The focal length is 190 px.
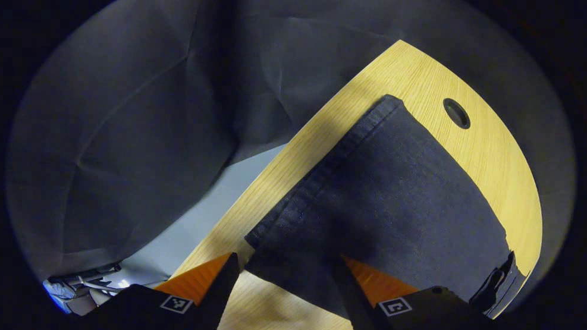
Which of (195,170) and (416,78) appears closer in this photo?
(416,78)

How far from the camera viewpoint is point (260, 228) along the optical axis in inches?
5.81

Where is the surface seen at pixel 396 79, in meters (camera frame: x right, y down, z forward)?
(0.146, -0.140, 0.217)

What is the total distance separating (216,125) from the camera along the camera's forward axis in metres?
0.54

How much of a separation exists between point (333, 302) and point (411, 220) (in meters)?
0.11

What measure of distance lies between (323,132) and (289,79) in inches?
17.65

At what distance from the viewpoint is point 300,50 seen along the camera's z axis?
0.43 m

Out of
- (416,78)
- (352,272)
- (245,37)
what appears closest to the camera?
(352,272)

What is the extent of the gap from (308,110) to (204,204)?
2.300ft

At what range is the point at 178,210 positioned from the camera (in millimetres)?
742

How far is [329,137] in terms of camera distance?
0.579 feet

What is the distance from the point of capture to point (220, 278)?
0.10 metres

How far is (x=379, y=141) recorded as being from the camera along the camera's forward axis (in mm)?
171

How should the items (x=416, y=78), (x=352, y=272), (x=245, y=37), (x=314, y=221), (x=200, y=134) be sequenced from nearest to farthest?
(x=352, y=272) → (x=314, y=221) → (x=416, y=78) → (x=245, y=37) → (x=200, y=134)

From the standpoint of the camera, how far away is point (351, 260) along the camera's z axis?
0.13m

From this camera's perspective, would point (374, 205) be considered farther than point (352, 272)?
Yes

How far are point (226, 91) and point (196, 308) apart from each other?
532 millimetres

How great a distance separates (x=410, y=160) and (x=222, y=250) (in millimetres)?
203

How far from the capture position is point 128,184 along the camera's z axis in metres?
0.39

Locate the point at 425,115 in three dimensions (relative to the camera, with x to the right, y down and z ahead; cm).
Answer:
(17.1, -7.7, 19.7)

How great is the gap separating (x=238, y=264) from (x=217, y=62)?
1.454ft

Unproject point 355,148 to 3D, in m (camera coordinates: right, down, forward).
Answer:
(0.057, -0.017, 0.168)

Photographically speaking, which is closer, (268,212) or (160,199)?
(268,212)
